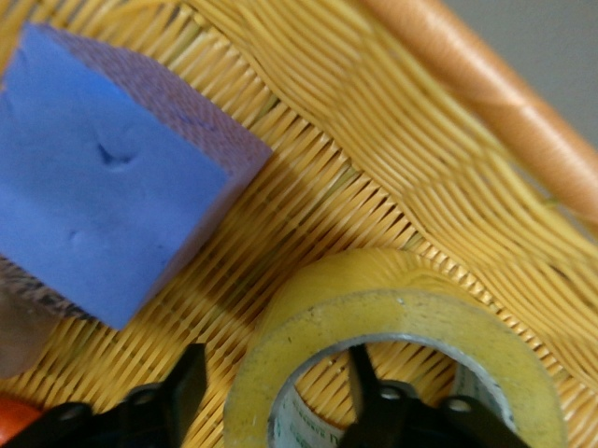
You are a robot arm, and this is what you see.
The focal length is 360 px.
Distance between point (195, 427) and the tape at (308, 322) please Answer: 11.4 centimetres
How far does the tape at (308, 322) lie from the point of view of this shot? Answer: 10.6 centimetres
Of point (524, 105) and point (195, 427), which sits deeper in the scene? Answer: point (195, 427)
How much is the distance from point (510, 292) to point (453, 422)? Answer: 6.6 centimetres
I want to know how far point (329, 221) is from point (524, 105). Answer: 8.6 centimetres
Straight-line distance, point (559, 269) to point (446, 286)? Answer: 3.4 centimetres
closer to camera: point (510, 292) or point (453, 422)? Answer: point (453, 422)
